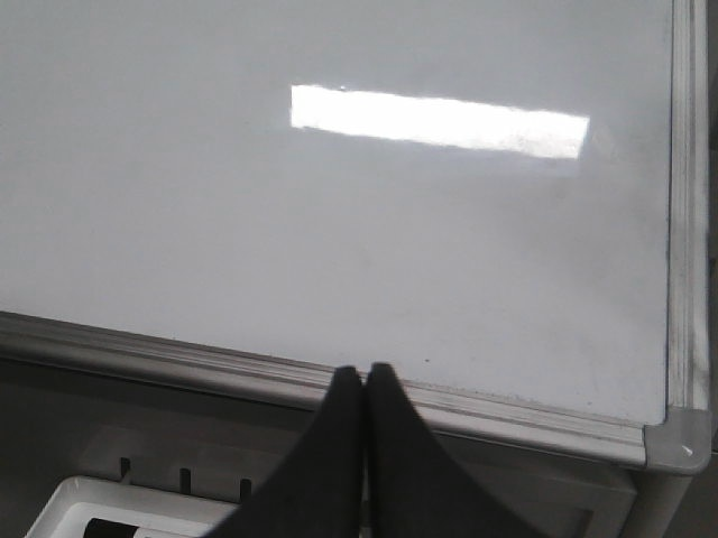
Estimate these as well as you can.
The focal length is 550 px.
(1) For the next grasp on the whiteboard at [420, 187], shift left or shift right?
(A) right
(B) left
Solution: A
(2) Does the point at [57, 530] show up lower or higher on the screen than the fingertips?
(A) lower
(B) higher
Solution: A
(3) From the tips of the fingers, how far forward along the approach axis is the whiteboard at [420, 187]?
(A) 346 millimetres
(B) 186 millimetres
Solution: B
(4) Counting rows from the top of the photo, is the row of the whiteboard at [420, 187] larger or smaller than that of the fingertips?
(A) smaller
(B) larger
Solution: A
